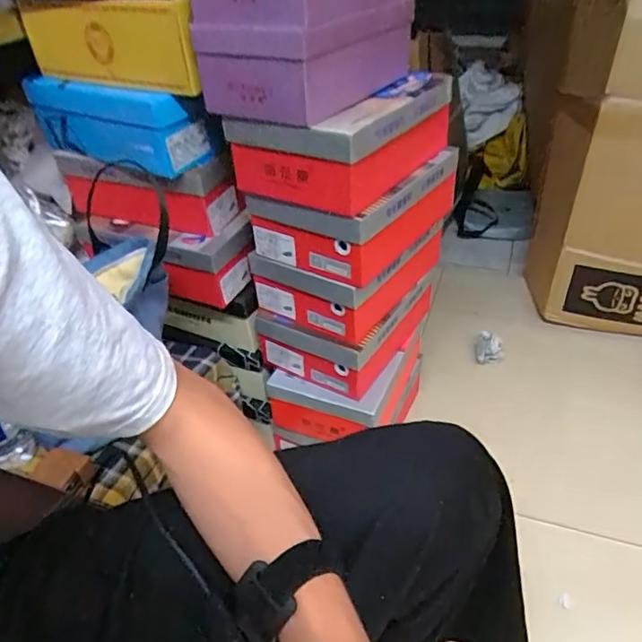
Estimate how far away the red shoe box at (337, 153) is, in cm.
77.0
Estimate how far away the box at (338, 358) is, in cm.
97.0
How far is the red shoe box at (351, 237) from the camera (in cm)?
83.9
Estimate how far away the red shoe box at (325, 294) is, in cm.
92.0
